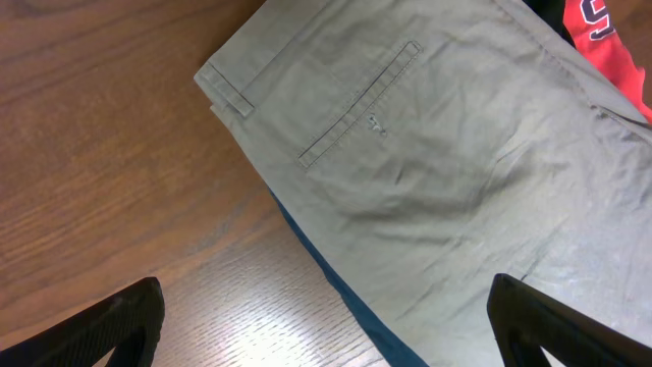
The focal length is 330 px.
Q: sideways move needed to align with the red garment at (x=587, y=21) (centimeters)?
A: Close to 25.5 cm to the right.
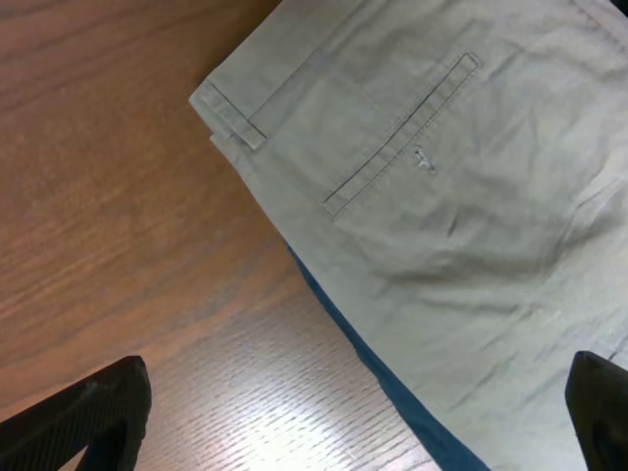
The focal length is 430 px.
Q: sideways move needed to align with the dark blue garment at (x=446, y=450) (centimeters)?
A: Close to 6.7 cm to the right.
